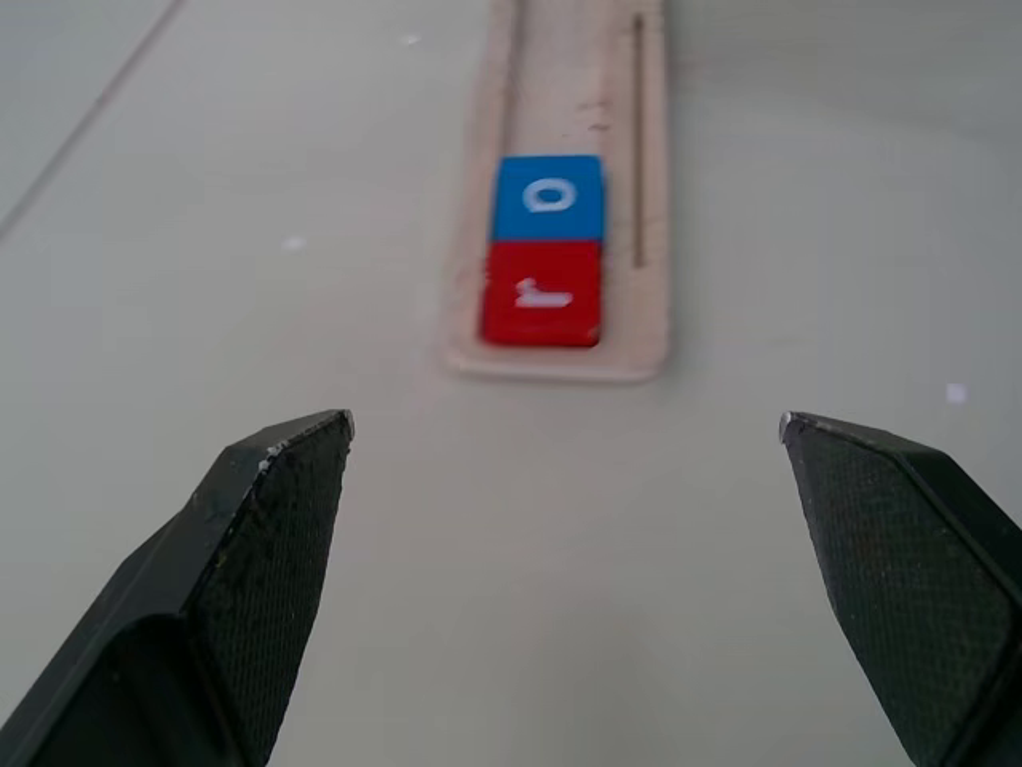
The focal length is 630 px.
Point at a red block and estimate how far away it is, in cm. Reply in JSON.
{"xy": [540, 299], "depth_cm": 17.1}
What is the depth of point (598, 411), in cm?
15.8
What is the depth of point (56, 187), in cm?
21.5
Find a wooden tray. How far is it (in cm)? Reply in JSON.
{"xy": [572, 80], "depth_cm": 20.8}
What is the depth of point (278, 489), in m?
0.073
